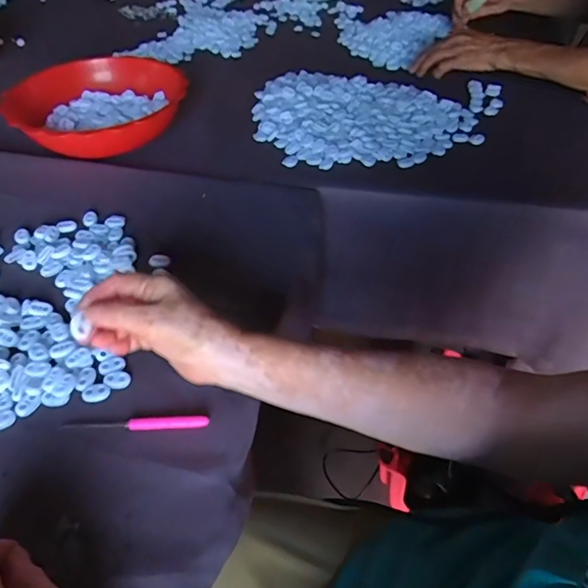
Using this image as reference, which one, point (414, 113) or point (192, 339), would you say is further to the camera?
point (414, 113)

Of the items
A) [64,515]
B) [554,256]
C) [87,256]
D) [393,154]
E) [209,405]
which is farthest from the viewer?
[393,154]

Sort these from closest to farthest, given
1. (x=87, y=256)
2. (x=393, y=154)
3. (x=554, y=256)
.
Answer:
(x=87, y=256)
(x=554, y=256)
(x=393, y=154)

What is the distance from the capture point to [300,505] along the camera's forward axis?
18.10 inches

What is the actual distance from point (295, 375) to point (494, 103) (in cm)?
64.9

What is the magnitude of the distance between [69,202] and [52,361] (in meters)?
0.244

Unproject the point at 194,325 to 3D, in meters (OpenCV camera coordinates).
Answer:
(-0.071, 0.023, 0.354)

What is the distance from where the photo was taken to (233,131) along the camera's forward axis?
0.754 m

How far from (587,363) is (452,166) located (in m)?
0.349

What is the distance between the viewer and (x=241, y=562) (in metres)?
0.424

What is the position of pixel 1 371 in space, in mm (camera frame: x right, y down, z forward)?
(-252, 67, 425)

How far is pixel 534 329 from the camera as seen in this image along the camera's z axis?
2.331ft

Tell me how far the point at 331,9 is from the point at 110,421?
3.745 ft

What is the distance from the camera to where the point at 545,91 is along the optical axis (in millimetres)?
760

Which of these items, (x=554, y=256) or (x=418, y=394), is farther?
(x=554, y=256)

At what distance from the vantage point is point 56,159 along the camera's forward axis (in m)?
0.653

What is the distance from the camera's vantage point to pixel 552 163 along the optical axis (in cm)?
75.7

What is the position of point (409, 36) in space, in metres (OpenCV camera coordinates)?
(0.230, -0.512, 0.981)

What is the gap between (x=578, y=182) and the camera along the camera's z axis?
2.519ft

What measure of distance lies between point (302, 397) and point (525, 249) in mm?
416

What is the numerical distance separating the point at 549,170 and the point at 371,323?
358 millimetres

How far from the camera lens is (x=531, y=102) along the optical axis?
759mm

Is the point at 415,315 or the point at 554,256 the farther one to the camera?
the point at 415,315
